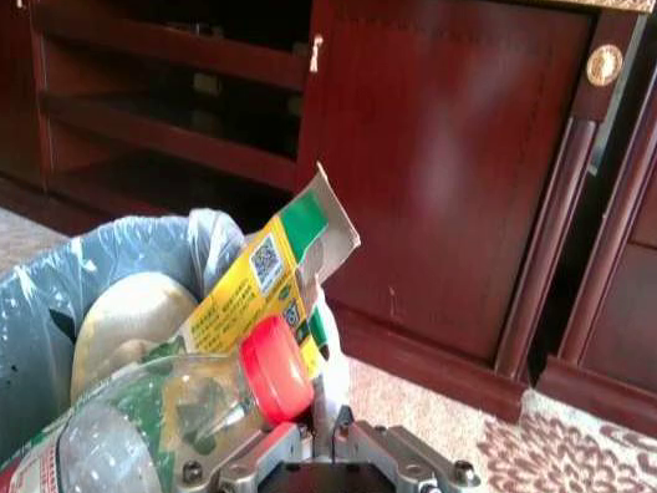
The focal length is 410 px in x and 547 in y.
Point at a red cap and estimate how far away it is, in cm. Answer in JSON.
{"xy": [270, 355], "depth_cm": 15.4}
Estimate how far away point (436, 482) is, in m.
0.118
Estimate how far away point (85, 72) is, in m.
1.136
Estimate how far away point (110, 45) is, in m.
0.924
